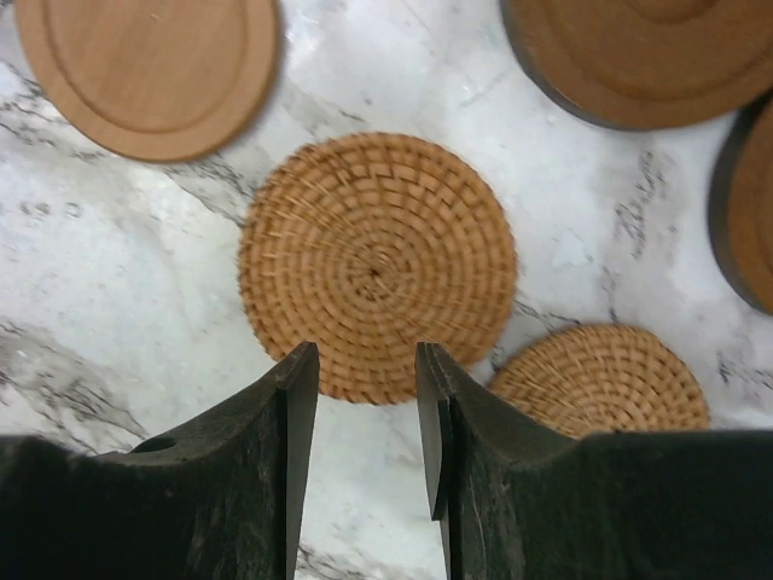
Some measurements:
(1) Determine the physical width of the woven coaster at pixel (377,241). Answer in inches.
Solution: Around 4.1 in across.
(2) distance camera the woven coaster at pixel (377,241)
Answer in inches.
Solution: 7.1 in.
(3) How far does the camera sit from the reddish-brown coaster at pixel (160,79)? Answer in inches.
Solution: 6.5 in from the camera.
